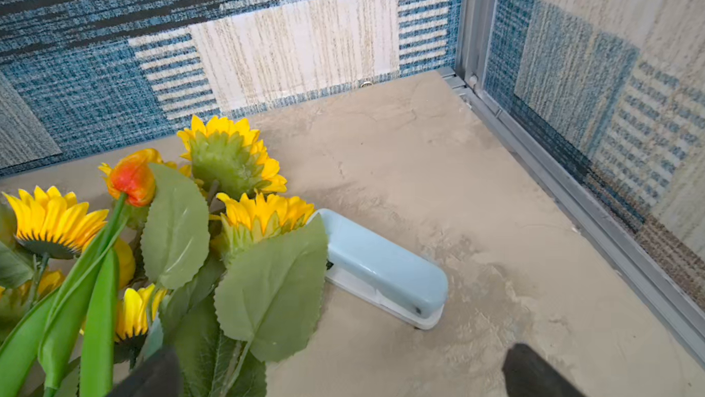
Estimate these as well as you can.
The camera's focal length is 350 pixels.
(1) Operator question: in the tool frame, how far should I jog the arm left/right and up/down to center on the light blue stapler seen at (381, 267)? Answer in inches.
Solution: 0.9 in right / 2.7 in down
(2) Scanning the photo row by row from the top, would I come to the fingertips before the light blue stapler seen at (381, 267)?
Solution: no
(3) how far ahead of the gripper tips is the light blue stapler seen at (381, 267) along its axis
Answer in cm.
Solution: 11.8 cm
